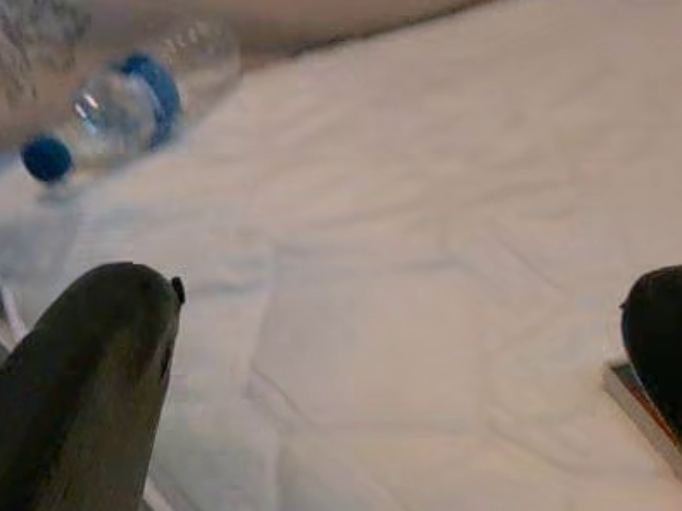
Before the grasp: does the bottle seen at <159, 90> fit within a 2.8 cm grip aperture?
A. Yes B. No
B
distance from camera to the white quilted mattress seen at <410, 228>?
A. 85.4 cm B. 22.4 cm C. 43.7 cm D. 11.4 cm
C
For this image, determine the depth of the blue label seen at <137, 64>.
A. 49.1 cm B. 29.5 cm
A
